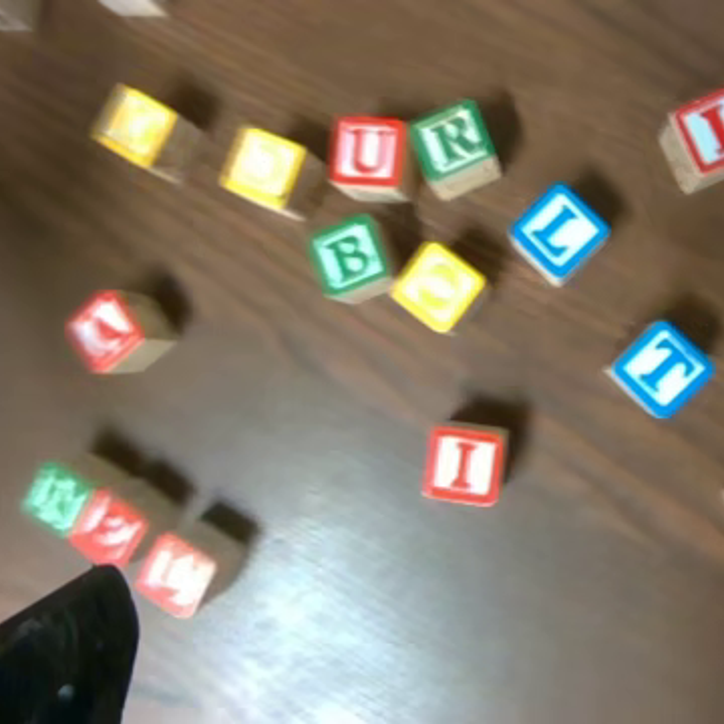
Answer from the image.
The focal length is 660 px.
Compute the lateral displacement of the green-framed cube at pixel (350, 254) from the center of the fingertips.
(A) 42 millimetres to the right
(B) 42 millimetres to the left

(B) 42 millimetres to the left

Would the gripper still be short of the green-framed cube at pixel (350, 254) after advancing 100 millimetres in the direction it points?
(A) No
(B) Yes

(B) Yes

